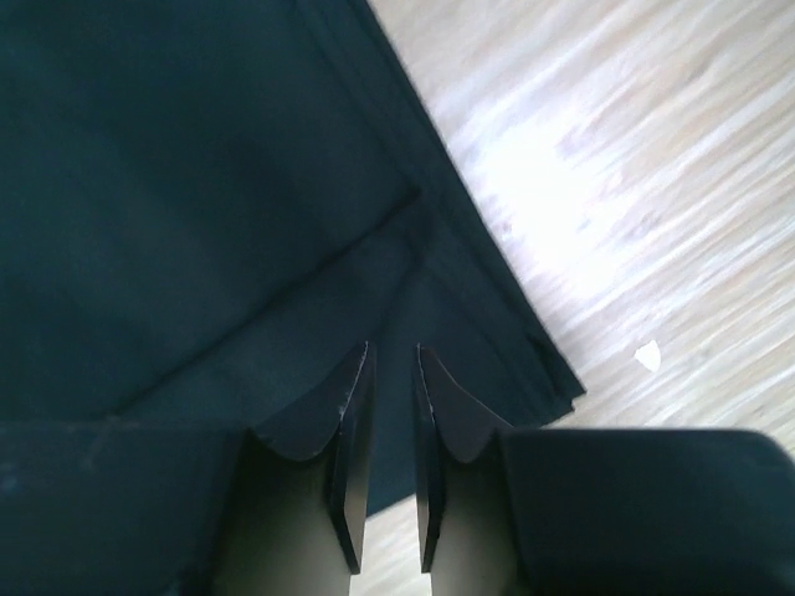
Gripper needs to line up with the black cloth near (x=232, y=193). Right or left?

left

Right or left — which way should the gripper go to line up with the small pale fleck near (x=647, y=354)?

right

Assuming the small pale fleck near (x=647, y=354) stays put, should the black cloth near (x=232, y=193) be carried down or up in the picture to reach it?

down

